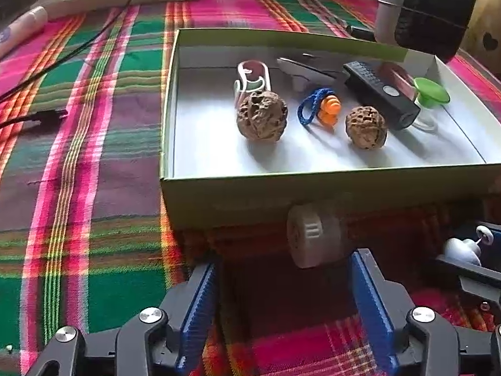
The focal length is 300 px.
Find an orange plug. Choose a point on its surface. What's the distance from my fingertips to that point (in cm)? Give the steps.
Where the fingertips would meet: pixel (286, 258), depth: about 13.1 cm
Orange plug: pixel (329, 110), depth: about 18.9 cm
Forward = object depth - fingertip depth = 18.9 - 13.1 = 5.8 cm
Right of the fingertips: about 2.7 cm
Down from the fingertips: about -7.9 cm
Distance = sqrt(forward^2 + right^2 + down^2) = sqrt(5.8^2 + 2.7^2 + (-7.9)^2) = 10.2 cm
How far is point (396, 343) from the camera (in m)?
0.069
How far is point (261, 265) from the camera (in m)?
0.130
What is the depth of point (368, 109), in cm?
18.2
